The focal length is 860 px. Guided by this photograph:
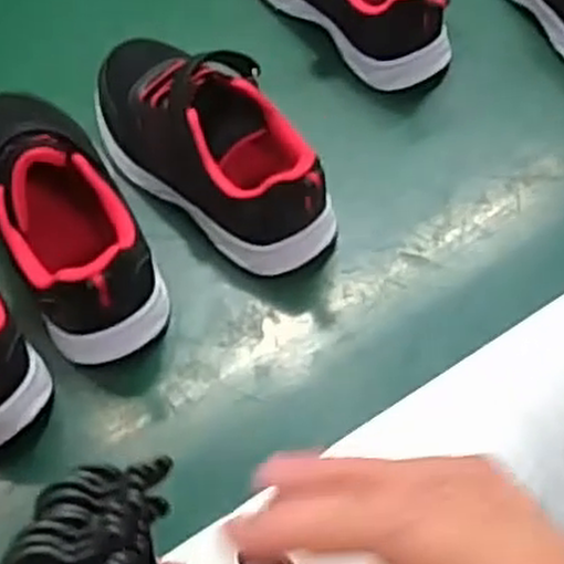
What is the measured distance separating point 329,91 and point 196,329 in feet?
0.66

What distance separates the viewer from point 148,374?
0.49m

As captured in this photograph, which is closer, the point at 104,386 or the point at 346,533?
the point at 346,533

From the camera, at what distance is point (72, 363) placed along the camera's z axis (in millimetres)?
486

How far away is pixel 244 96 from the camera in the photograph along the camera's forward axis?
0.50 m

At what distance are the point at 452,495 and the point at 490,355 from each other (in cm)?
23.1

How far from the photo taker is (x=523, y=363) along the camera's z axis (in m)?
0.44

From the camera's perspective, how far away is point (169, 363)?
0.49 metres

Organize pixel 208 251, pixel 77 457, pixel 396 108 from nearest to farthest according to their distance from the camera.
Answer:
pixel 77 457, pixel 208 251, pixel 396 108

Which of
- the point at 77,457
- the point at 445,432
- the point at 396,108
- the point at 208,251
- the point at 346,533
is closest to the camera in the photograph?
the point at 346,533

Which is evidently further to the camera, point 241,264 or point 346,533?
point 241,264

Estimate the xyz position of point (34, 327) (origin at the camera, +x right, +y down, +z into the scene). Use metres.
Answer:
(-0.140, 0.026, 0.496)

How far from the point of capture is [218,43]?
0.63m

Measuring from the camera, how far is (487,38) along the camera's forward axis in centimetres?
60.2

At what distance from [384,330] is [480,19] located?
0.875 feet

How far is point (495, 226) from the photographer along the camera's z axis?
20.04 inches

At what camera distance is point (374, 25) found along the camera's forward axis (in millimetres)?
544

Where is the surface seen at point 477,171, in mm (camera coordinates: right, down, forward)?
(124, -70, 538)

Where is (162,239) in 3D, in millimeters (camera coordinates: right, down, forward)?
(-73, -26, 525)

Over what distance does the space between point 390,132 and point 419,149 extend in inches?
0.94

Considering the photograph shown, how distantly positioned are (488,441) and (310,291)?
139 millimetres

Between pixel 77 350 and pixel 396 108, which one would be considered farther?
pixel 396 108
